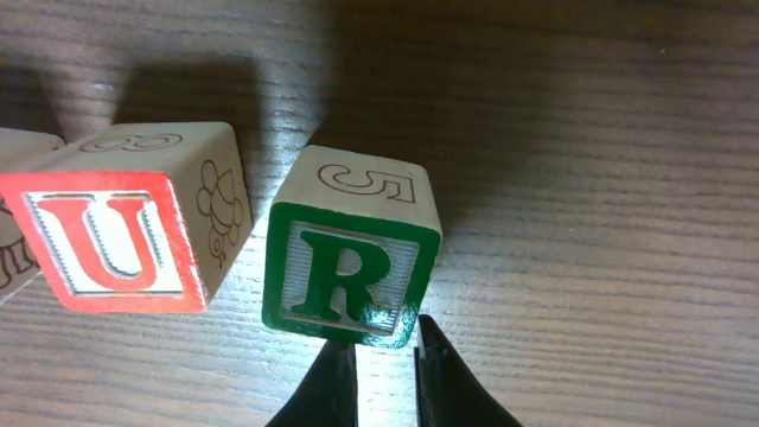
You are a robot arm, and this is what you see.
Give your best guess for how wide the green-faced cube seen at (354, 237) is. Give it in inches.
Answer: 1.2
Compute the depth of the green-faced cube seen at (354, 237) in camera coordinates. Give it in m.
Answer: 0.069
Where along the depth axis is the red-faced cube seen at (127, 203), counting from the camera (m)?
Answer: 0.065
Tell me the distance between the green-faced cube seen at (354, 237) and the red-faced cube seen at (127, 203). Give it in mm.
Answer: 39
